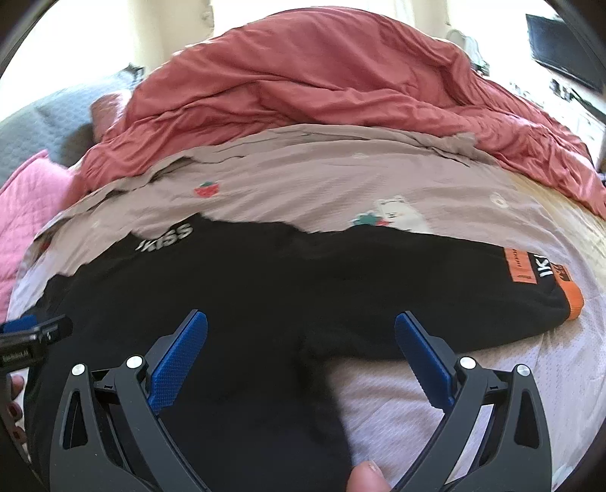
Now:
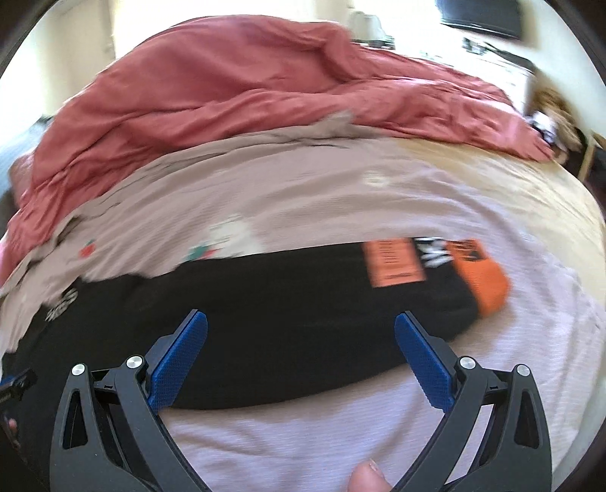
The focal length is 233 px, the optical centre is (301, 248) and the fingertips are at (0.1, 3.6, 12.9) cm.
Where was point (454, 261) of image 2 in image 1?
[555, 277]
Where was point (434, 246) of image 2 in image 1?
[544, 263]
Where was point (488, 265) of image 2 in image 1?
[573, 285]
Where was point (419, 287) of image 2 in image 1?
[535, 288]
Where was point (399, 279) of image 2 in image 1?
[524, 279]
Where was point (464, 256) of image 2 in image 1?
[560, 275]
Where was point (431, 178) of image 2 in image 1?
[538, 212]
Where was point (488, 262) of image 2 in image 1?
[573, 284]
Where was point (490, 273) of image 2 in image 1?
[574, 292]
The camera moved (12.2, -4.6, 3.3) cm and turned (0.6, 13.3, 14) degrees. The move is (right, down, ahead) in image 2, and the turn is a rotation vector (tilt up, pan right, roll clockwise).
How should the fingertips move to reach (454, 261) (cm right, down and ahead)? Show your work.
In image 1: (555, 277)
Lens distortion: too large to triangulate
Depth ~ 17.8 cm
Right of the camera ~ 13.9 cm
Down from the camera ~ 1.2 cm
From the fingertips = (right, down, depth) - fingertips = (13.9, 1.2, 17.8) - (0.1, 3.6, 12.9) = (13.8, -2.4, 4.9) cm
Would closing now pinch that exact spot? no
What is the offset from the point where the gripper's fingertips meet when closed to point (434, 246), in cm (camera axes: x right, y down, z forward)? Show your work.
In image 1: (544, 263)
Lens distortion: too large to triangulate
Depth ~ 19.9 cm
Right of the camera ~ 12.9 cm
Down from the camera ~ -0.2 cm
From the fingertips = (right, down, depth) - fingertips = (12.9, -0.2, 19.9) - (0.1, 3.6, 12.9) = (12.8, -3.8, 7.0) cm
Would closing now pinch that exact spot? no
